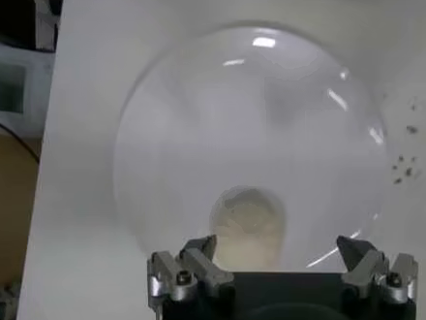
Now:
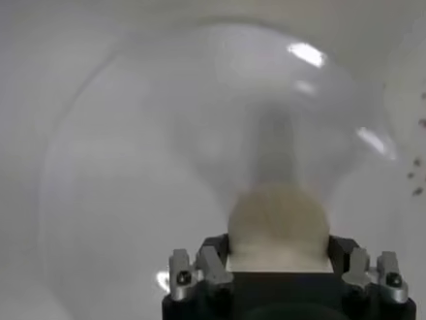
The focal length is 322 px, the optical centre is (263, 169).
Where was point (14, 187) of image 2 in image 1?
[86, 131]
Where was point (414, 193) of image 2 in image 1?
[395, 182]
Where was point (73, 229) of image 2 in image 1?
[131, 169]
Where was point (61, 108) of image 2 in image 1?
[130, 74]
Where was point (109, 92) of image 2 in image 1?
[173, 68]
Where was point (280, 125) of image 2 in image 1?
[299, 114]
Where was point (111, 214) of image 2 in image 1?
[161, 163]
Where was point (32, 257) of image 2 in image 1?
[95, 187]
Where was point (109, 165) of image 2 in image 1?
[164, 125]
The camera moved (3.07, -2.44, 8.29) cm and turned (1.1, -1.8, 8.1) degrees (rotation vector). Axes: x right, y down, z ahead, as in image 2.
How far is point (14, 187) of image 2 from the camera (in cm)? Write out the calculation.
Match in image 1: (86, 131)
Lens distortion: small
Corrected for the turn = (86, 131) rotated by (-1.1, 1.8, -8.1) degrees = (96, 162)
Parallax in x = 96 - 14 = 82 px
Pixels from centre = 96 - 263 = -167 px
Depth = (focal length · move right - pixels from centre · move ahead) / parallax = (322 · 3.07 - (-167) · 8.29) / 82 = (988.54 - (-1384.43)) / 82 = 2372.97 / 82 = 28.9 cm
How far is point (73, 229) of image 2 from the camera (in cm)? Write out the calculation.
Match in image 1: (131, 169)
Lens distortion: small
Corrected for the turn = (131, 169) rotated by (-1.1, 1.8, -8.1) degrees = (144, 193)
Parallax in x = 144 - 73 = 71 px
Pixels from centre = 144 - 263 = -119 px
Depth = (focal length · move right - pixels from centre · move ahead) / parallax = (322 · 3.07 - (-119) · 8.29) / 71 = (988.54 - (-986.51)) / 71 = 1975.05 / 71 = 27.8 cm
